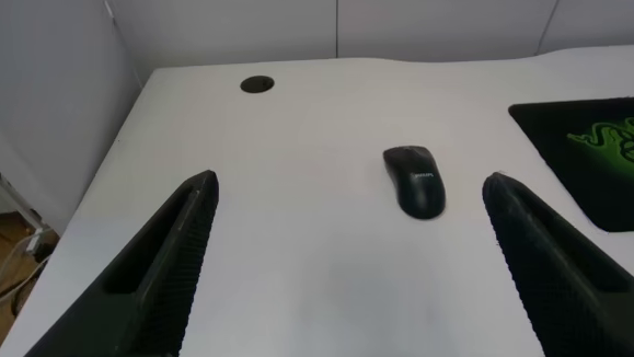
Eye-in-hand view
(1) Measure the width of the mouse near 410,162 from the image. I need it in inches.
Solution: About 1.9 inches across.
